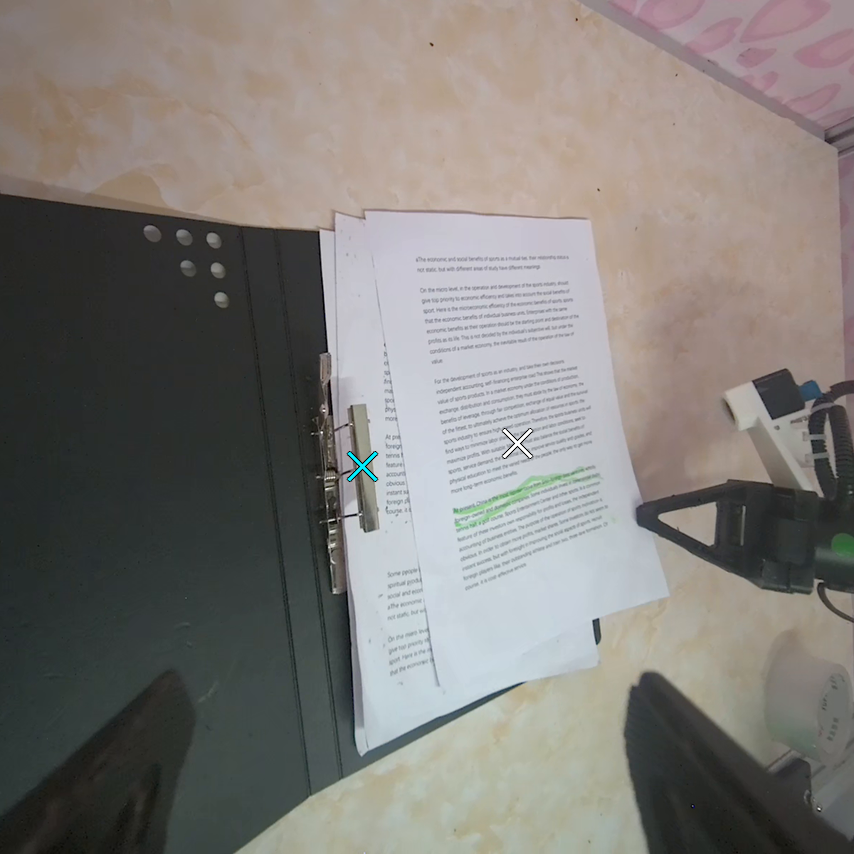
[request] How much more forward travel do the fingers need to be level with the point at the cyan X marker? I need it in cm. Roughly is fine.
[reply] about 17 cm
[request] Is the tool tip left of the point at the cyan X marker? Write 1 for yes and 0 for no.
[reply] 0
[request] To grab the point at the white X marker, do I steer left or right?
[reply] right
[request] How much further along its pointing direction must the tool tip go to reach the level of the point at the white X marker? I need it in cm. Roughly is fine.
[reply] about 26 cm
